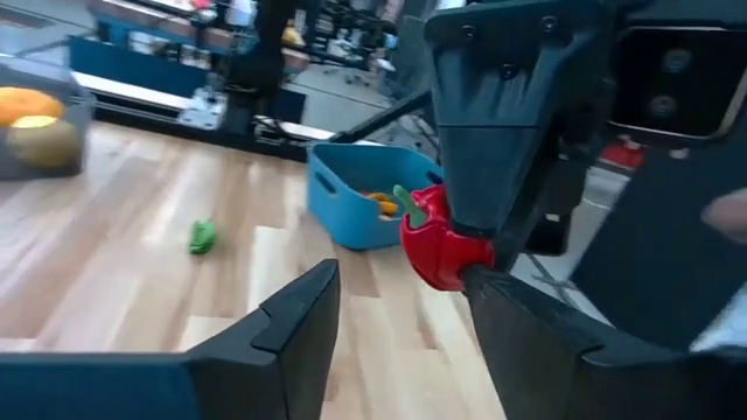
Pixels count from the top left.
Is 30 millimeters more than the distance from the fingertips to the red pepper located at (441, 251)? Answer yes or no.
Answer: Yes.
